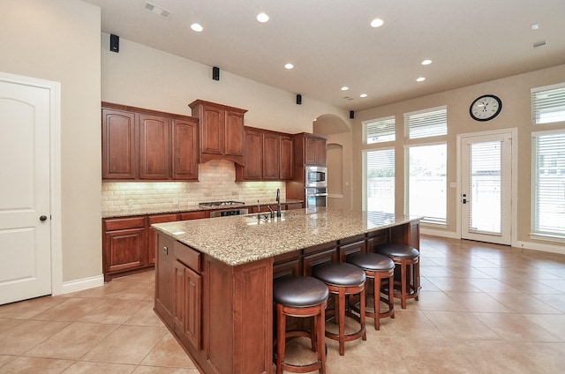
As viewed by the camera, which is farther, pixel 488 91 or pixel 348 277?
pixel 488 91

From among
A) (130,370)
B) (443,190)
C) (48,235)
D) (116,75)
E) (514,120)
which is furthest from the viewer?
(443,190)

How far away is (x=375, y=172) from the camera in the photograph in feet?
24.6

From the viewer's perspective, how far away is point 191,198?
4.64 m

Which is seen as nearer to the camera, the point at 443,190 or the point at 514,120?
the point at 514,120

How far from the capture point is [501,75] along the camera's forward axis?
511 cm

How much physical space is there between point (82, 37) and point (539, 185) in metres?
7.77

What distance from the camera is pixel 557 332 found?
2242 millimetres

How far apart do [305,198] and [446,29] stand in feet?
12.3

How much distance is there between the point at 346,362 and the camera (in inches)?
74.2

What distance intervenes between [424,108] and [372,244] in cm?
494

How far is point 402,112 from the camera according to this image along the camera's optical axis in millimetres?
6758

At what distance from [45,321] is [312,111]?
6143 mm

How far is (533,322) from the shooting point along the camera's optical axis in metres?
2.40

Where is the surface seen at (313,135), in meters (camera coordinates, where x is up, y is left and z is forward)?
(1.20, -0.73, 5.96)

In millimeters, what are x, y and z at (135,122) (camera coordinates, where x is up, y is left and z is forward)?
(930, 2107, 3678)

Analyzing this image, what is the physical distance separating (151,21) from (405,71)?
14.4 feet

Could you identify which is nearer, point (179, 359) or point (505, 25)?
point (179, 359)

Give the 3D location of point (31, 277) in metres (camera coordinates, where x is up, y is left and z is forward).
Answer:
(-1.01, 2.79, 2.85)

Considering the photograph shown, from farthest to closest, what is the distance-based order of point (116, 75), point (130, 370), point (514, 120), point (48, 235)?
point (514, 120) → point (116, 75) → point (48, 235) → point (130, 370)

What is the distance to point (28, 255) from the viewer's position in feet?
9.31

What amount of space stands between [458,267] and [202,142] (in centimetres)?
454

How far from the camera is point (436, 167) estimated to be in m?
6.27
